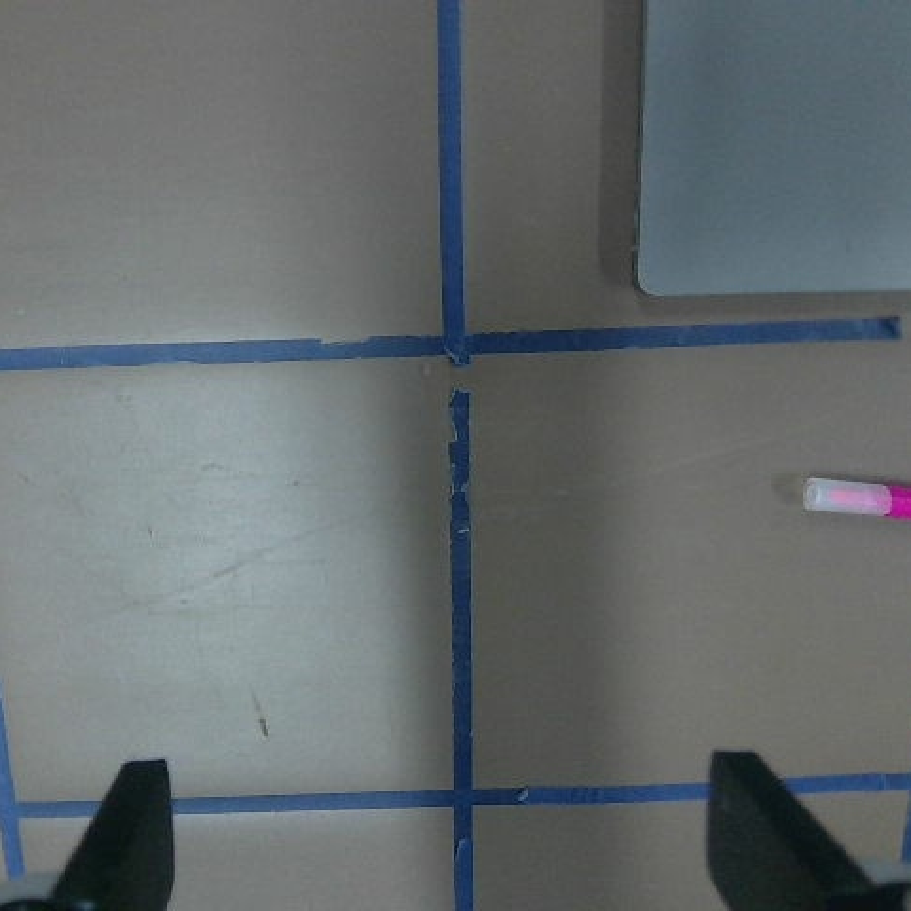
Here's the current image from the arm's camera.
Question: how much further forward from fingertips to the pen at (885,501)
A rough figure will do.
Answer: ~10 in

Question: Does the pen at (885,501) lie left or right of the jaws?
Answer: right

